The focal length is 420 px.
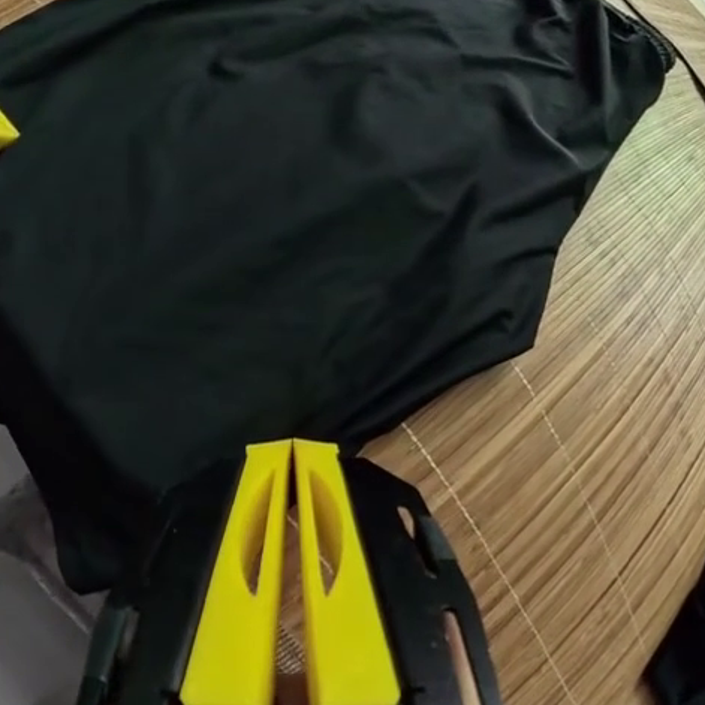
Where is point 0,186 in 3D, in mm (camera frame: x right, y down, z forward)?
(-165, -95, 157)

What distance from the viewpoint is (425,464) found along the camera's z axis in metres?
0.192

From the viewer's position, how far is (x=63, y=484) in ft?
0.491

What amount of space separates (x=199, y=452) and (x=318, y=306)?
80mm

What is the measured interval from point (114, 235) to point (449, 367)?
0.160 meters

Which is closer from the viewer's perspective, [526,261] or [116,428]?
[116,428]

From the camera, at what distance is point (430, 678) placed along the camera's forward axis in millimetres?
52

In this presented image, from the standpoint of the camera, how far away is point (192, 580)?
6.6cm

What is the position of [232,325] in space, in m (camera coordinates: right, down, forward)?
(-0.050, -0.012, 0.173)

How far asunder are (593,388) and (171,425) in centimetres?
23.4

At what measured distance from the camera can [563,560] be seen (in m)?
0.208

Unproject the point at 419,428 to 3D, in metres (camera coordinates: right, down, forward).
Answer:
(0.032, 0.035, 0.195)

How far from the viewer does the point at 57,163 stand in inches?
6.64

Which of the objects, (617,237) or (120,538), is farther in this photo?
(617,237)

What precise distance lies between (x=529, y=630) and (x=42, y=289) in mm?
307

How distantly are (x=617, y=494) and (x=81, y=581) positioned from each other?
309mm

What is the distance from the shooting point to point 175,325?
0.167 m

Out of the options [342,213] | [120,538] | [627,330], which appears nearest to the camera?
[120,538]

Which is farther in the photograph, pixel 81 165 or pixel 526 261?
pixel 526 261

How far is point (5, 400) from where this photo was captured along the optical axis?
6.02 inches

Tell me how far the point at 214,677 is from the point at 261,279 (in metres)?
0.156

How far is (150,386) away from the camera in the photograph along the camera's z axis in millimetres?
158

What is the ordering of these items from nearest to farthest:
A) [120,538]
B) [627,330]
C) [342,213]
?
[120,538] → [342,213] → [627,330]
